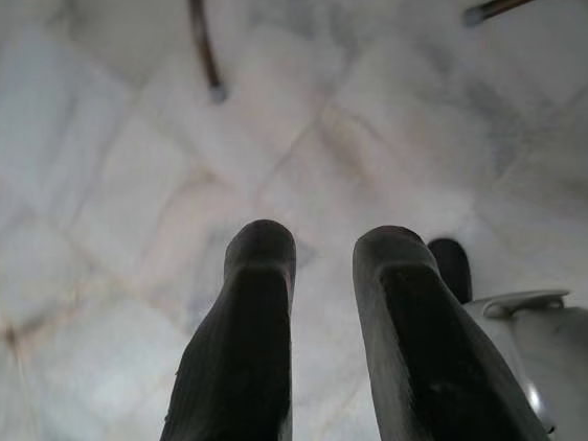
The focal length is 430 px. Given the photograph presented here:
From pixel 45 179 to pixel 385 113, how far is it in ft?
1.912

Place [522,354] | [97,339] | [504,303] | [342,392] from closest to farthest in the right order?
1. [522,354]
2. [504,303]
3. [342,392]
4. [97,339]

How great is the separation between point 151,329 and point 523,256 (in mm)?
584

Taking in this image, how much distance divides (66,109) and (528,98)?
739 millimetres

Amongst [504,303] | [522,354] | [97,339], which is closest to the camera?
[522,354]

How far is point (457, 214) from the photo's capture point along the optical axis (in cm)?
61.5

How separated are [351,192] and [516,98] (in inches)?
10.44

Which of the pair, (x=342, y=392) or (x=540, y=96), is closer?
(x=540, y=96)

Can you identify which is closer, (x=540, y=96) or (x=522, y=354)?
(x=522, y=354)

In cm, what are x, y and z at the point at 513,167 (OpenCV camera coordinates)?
(30.9, -7.5, 59.8)

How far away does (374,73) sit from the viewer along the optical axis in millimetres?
626

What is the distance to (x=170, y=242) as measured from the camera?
0.686 meters

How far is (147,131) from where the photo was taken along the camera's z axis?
68.8 cm

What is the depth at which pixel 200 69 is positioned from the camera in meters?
0.670

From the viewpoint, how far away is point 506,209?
1.977 feet

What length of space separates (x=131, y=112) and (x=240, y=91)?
18.8cm

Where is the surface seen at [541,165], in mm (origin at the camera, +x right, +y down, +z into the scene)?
(346, -77, 591)

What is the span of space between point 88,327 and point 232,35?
539mm

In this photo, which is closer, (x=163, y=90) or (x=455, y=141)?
(x=455, y=141)

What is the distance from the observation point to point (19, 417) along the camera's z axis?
2.451 feet

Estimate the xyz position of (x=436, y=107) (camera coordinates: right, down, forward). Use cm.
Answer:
(20.6, -16.4, 61.2)

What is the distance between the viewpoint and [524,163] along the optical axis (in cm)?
59.5

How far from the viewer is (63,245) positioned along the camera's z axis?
28.50 inches
